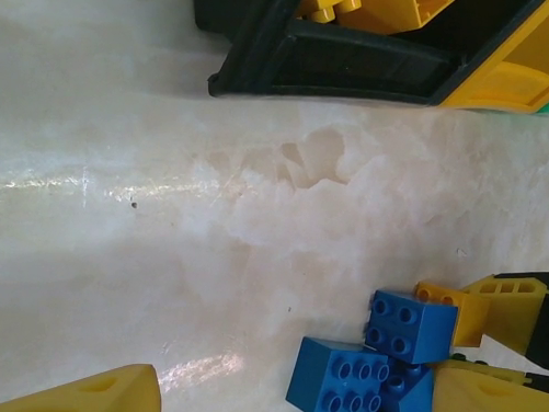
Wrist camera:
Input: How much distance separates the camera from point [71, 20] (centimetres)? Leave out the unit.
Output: 13.1
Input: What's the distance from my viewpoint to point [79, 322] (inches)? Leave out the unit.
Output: 5.5
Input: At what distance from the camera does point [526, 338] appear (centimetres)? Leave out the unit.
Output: 25.7
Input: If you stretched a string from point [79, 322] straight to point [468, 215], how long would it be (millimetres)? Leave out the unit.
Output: 261
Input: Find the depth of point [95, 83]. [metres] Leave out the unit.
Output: 0.136
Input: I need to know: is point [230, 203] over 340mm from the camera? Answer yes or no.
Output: no
